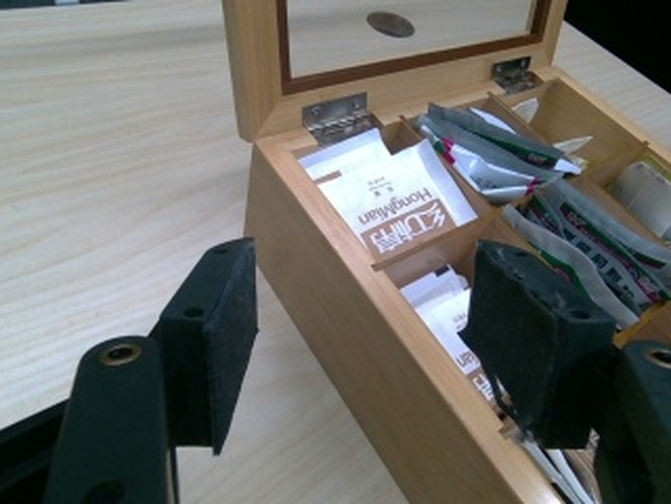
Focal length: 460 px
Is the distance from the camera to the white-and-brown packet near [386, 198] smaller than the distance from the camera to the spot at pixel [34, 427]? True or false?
false
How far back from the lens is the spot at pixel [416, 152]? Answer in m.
approx. 0.222 metres
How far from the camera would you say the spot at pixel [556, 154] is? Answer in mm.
approx. 229 millimetres
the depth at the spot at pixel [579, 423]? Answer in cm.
approx. 7.9 centimetres
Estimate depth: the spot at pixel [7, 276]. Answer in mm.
approx. 215 millimetres
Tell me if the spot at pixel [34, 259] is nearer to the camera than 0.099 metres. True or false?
false
